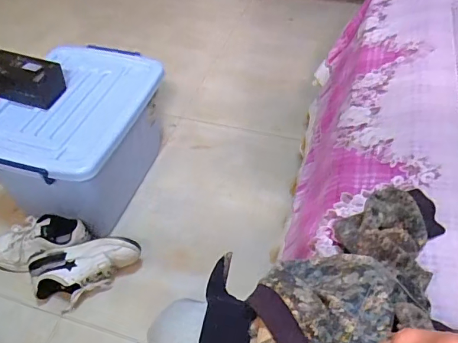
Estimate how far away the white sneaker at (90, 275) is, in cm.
106.3
